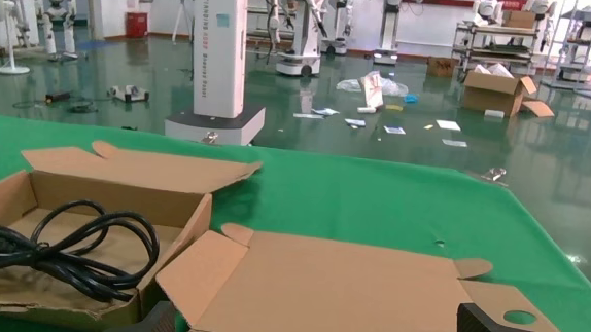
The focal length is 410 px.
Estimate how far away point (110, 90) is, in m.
4.162
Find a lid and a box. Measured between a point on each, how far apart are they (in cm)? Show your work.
Lid: at (144, 169), depth ~ 63.3 cm
Box: at (161, 186), depth ~ 50.9 cm
Gap across the image ~ 6.6 cm
Depth gap = 63.3 - 50.9 = 12.4 cm
Straight-line distance = sqrt(gap across the image**2 + depth gap**2) = sqrt(6.6**2 + 12.4**2) = 14.0 cm
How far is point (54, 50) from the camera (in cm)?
551.5
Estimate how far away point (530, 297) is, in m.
0.430
